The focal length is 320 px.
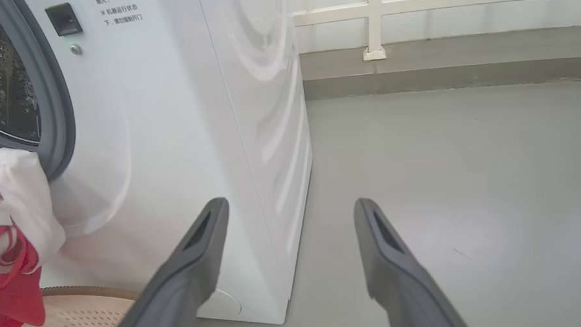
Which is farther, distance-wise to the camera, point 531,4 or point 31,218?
point 531,4

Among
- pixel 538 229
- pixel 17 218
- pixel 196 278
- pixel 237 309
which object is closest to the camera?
pixel 196 278

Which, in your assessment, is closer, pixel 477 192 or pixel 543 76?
pixel 477 192

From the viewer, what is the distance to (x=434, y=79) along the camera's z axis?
101.0 cm

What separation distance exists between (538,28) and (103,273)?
1.453 m

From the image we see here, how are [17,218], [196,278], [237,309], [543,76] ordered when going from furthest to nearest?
1. [543,76]
2. [237,309]
3. [17,218]
4. [196,278]

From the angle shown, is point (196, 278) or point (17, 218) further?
point (17, 218)

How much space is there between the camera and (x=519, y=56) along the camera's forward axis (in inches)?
38.25

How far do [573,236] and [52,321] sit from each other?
86.4 centimetres

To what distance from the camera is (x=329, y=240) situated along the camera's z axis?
0.617 meters

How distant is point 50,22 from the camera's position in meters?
0.244

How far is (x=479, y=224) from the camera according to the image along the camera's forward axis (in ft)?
1.948

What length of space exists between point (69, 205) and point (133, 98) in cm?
22.5

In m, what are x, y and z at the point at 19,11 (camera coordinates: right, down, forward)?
(-0.212, -0.119, 0.241)

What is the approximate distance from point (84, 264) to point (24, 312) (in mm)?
137

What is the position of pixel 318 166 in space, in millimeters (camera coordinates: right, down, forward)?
(67, 8, 804)

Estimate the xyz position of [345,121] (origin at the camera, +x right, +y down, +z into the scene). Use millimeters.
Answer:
(160, -125, 958)

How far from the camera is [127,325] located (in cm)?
6.1

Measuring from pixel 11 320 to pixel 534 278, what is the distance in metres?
0.701

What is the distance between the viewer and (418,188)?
0.695 meters

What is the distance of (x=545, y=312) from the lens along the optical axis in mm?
449

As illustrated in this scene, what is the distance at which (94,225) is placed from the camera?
0.376 meters

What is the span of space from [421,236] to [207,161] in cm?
46.5
